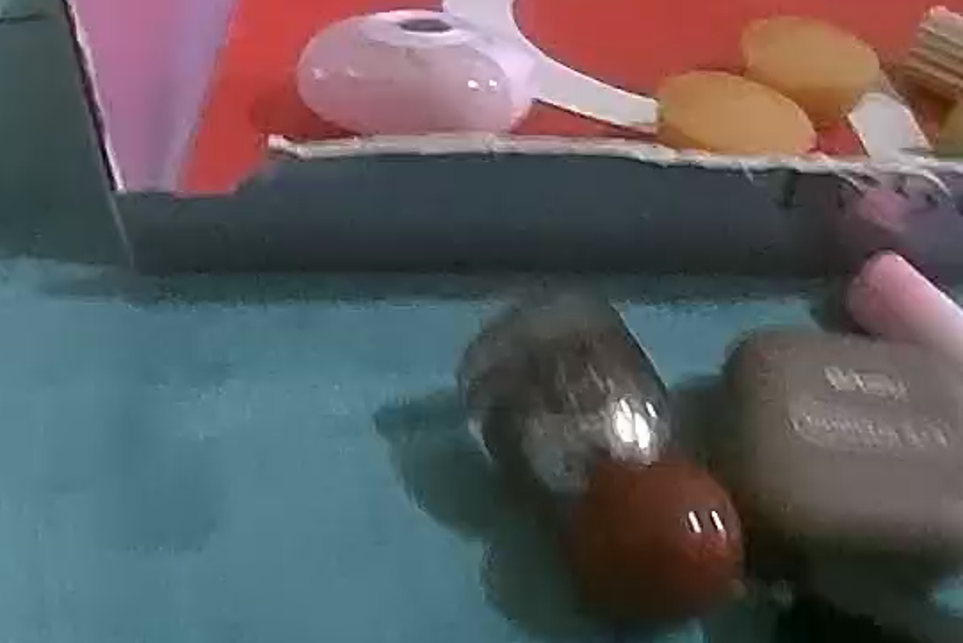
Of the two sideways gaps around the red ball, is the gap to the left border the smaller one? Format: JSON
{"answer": "no"}

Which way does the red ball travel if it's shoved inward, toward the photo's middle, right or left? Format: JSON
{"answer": "left"}

